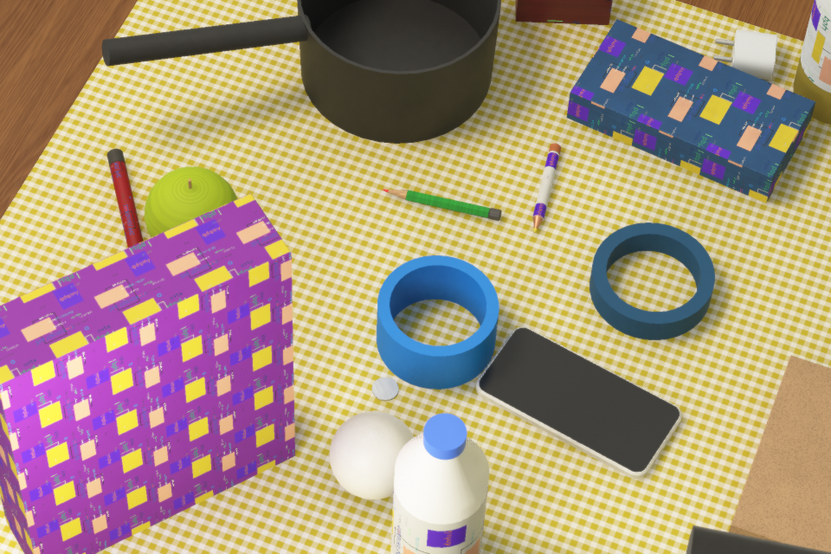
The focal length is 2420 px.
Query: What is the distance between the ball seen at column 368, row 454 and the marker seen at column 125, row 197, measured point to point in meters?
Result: Approx. 0.34 m
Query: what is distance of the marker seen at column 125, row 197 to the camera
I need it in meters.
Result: Approx. 1.98 m
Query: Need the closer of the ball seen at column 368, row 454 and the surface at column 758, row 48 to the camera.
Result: The ball seen at column 368, row 454
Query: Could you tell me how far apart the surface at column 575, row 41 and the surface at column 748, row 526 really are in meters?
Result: Approx. 0.51 m
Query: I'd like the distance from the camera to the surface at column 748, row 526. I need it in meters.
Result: Approx. 1.80 m
